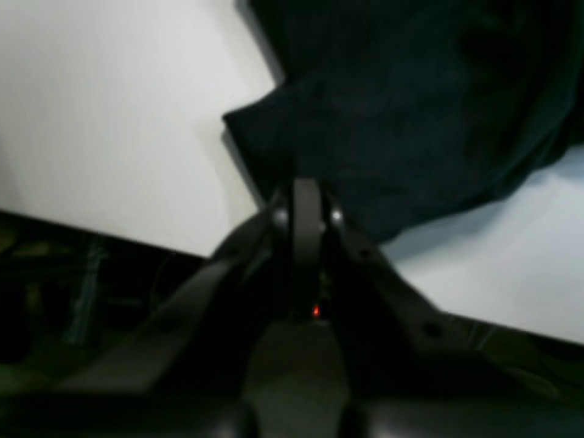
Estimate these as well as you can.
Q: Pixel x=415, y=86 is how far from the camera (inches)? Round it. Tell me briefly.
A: Pixel x=415, y=86 is at a depth of 6 inches.
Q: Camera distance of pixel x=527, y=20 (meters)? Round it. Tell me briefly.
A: Pixel x=527, y=20 is at a depth of 0.15 meters.
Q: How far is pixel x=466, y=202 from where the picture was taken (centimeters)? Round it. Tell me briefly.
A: Pixel x=466, y=202 is at a depth of 16 centimeters.
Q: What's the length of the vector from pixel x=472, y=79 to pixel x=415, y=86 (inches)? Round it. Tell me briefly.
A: Between pixel x=472, y=79 and pixel x=415, y=86, the distance is 1 inch.
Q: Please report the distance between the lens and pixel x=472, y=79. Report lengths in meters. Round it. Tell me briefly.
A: In this image, the depth of pixel x=472, y=79 is roughly 0.16 meters.
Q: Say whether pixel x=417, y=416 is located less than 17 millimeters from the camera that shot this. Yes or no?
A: No.
